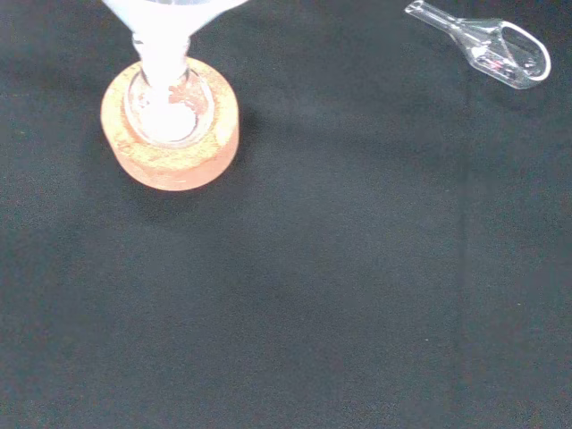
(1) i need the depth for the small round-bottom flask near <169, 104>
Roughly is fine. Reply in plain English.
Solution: Looks like 303 mm.
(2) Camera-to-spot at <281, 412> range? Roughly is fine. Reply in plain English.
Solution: Close to 295 mm.
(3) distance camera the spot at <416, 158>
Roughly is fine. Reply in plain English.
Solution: Roughly 361 mm.
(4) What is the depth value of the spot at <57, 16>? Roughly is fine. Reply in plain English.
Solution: Maybe 372 mm.
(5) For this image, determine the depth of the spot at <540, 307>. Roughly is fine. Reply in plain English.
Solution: Roughly 332 mm from the viewpoint.
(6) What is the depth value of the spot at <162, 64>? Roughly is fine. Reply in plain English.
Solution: Roughly 267 mm from the viewpoint.
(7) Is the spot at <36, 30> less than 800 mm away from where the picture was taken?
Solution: Yes.
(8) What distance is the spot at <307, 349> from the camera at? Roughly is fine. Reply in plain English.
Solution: I'd say 308 mm.
